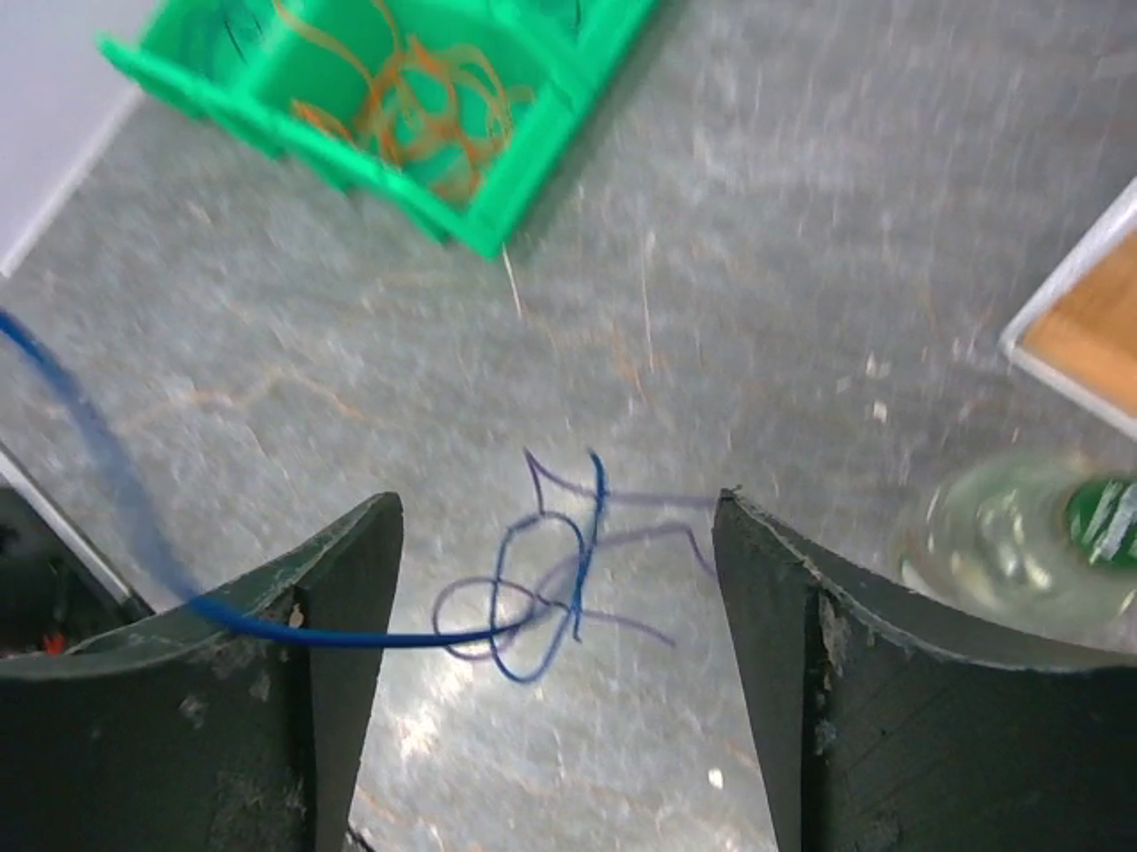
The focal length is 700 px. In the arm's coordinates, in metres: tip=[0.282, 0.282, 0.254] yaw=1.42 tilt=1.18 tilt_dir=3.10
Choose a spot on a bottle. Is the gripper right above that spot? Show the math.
Bottle: pixel (1024, 542)
Where the gripper would land: (670, 580)
Error right in the image ≈ 0.122 m
Error up in the image ≈ -0.001 m
Image right, in the arm's axes = (cos(yaw), sin(yaw)) = (cos(1.42), sin(1.42)) = (0.150, 0.989)
Image up, in the arm's axes = (-sin(yaw), cos(yaw)) = (-0.989, 0.150)
Move = error right * image right + error up * image up = 0.122 * (0.150, 0.989) + (-0.001) * (-0.989, 0.150) = (0.019, 0.121) m
Target = tip + move = (0.282, 0.282) + (0.019, 0.121) = (0.301, 0.403) m
Distance to move = sqrt(0.019^2 + 0.121^2) = 0.122 m
Lined up (within 0.02 m)? 0.122 >= 0.02, so no
